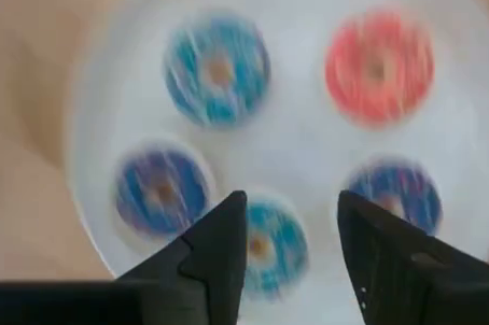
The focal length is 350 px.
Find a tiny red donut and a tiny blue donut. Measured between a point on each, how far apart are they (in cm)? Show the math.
Tiny red donut: at (378, 62), depth ≈ 14.7 cm
Tiny blue donut: at (215, 57), depth ≈ 14.7 cm
Gap across the image ≈ 6.8 cm
Depth gap = 14.7 - 14.7 = 0.0 cm
Distance = √(gap across the image² + depth gap²) = √(6.8² + 0.0²) = 6.8 cm
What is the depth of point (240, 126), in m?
0.15
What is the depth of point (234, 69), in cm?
14.8
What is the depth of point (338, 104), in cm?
14.9
